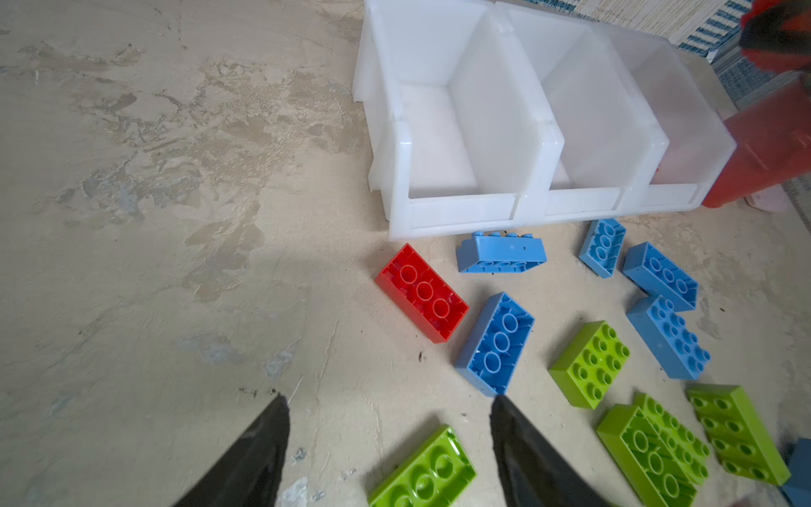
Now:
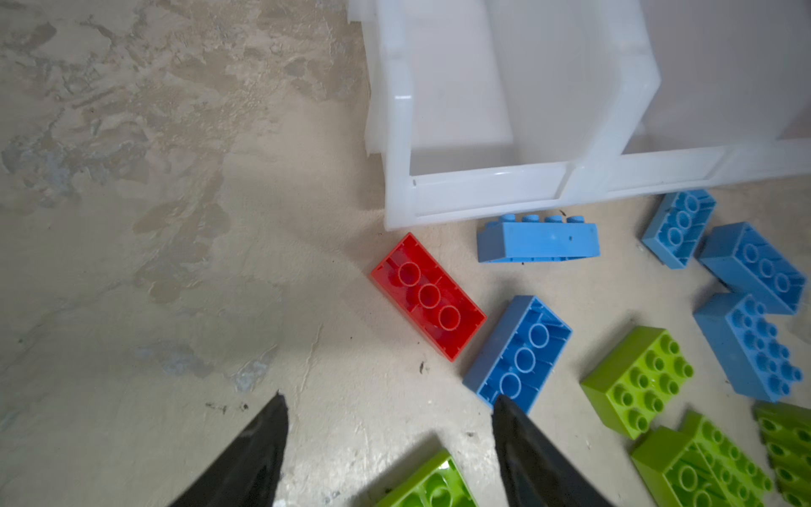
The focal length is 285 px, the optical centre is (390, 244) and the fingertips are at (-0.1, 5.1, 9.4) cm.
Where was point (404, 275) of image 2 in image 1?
[404, 275]
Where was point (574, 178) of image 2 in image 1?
[521, 204]
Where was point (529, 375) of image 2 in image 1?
[506, 355]
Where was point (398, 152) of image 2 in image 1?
[401, 180]
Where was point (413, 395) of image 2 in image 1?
[415, 380]
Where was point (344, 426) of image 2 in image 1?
[358, 408]
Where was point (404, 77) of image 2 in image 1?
[406, 131]
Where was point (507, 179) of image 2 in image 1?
[476, 204]
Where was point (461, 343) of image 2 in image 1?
[452, 327]
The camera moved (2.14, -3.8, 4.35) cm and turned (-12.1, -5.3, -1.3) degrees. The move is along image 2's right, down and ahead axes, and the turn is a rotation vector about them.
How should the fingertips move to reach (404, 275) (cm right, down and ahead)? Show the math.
In image 1: (404, 275)
Lens distortion: small
With the camera's turn undone = (404, 275) rotated by (12.1, 5.3, 1.3) degrees = (431, 215)
Disparity in y = 215 − 275 = -60 px
Pixels from centre = 215 − 244 = -29 px
Depth = (focal length × move down − pixels from centre × move ahead) ÷ disparity = (285 × (-3.8) − (-29) × 4.35) ÷ (-60) = (-1083 − (-126.15)) ÷ (-60) = -956.85 ÷ (-60) = 15.9 cm
Right of the camera = (x − centre x) × depth ÷ focal length = (404 − 390) × 15.9 ÷ 285 = 0.8 cm
Down from the camera = (y − centre y) × depth ÷ focal length = (275 − 244) × 15.9 ÷ 285 = 1.7 cm
From the fingertips = (right, down, depth) − fingertips = (0.8, 1.7, 15.9) − (-0.1, 5.1, 9.4) = (0.9, -3.4, 6.5) cm
Between the fingers? no
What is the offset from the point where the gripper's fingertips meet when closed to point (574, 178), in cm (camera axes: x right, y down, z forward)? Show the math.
In image 1: (521, 204)
Lens distortion: small
With the camera's turn undone = (521, 204) rotated by (12.1, 5.3, 1.3) degrees = (565, 140)
Disparity in y = 140 − 178 = -38 px
Pixels from centre = 140 − 244 = -104 px
Depth = (focal length × move down − pixels from centre × move ahead) ÷ disparity = (285 × (-3.8) − (-104) × 4.35) ÷ (-38) = (-1083 − (-452.4)) ÷ (-38) = -630.6 ÷ (-38) = 16.6 cm
Right of the camera ≈ 10.9 cm
Down from the camera ≈ -3.6 cm
From the fingertips = (right, down, depth) − fingertips = (10.9, -3.6, 16.6) − (-0.1, 5.1, 9.4) = (11.0, -8.7, 7.2) cm
Between the fingers? no
